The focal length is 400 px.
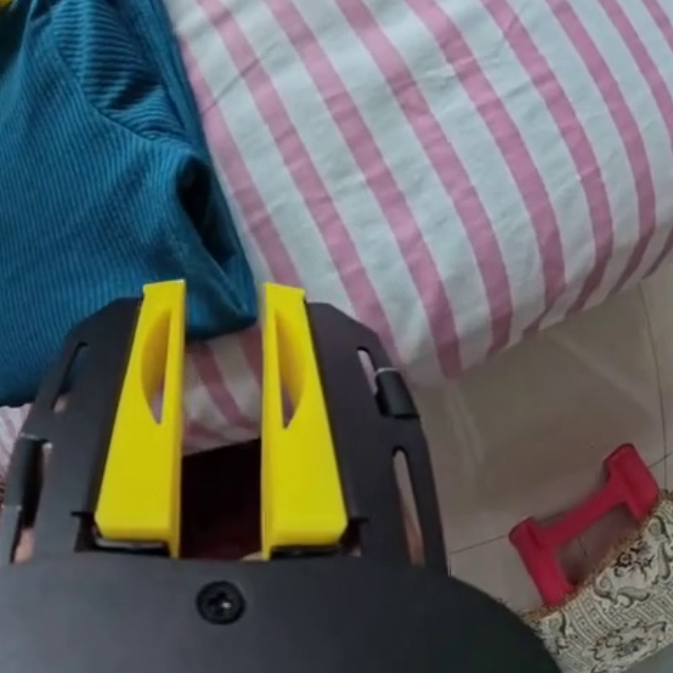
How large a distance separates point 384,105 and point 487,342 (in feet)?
0.47

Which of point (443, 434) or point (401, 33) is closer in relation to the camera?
point (401, 33)

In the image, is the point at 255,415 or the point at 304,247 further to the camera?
the point at 255,415

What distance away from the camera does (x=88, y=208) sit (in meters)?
0.19

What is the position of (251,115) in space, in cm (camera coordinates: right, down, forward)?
(-4.2, -12.1, 19.5)

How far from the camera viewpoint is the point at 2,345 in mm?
207

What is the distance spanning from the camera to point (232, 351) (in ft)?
0.74

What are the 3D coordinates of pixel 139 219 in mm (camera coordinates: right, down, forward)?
(-98, -59, 180)

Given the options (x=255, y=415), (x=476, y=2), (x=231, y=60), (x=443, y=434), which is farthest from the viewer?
(x=443, y=434)

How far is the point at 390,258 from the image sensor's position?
0.671 feet

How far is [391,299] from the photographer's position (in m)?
0.21

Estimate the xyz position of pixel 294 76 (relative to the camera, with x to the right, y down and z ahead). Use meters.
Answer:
(-0.016, -0.138, 0.187)

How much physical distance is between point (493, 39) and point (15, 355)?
34.1cm

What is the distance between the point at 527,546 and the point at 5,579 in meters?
1.04

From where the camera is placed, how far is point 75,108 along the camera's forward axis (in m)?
0.17

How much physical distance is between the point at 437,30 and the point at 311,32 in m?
0.07

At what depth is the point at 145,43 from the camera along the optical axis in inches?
7.17

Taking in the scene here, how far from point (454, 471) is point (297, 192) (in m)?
0.84

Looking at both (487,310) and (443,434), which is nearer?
(487,310)

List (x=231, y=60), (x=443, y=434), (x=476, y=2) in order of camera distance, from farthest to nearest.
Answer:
(x=443, y=434) > (x=231, y=60) > (x=476, y=2)

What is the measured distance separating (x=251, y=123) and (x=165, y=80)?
59mm

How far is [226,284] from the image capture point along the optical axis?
7.01 inches

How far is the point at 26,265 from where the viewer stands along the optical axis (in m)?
0.20
